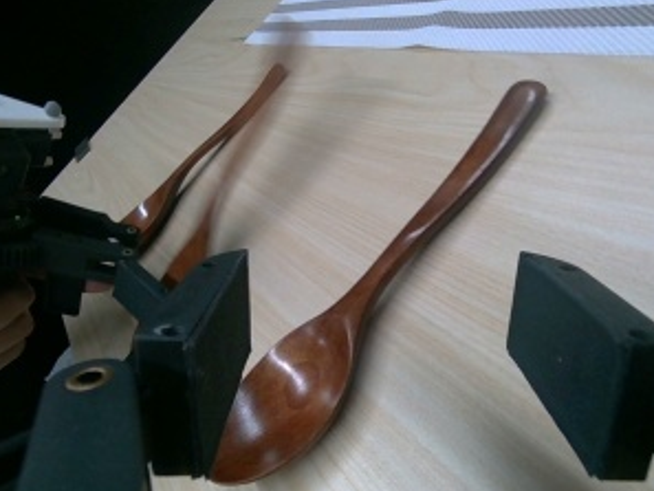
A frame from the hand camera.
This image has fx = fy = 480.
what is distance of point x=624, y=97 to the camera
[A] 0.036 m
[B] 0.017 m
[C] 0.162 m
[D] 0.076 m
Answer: [C]
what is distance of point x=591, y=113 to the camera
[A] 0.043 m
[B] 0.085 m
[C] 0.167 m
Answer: [C]
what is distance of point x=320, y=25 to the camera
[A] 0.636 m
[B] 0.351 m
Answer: [B]
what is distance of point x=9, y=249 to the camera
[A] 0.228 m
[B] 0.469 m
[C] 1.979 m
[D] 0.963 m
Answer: [A]
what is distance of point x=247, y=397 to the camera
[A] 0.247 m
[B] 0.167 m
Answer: [B]
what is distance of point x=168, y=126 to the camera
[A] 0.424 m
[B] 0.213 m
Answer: [A]
